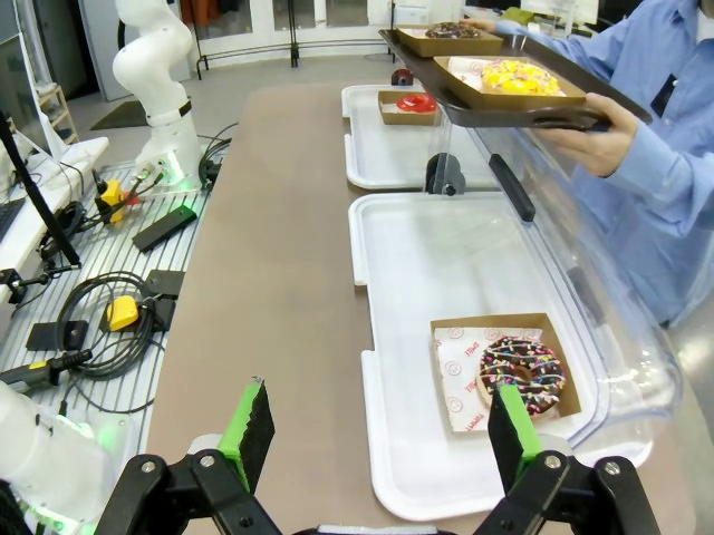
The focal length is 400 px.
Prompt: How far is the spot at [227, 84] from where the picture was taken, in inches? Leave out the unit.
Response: 135.8

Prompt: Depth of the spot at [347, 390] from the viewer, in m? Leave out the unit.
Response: 0.420

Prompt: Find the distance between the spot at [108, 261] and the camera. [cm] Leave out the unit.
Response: 77.6

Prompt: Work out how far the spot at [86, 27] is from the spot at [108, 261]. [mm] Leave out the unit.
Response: 3987

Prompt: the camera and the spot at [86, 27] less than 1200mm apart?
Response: No

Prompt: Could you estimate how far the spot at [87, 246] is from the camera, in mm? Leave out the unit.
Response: 812

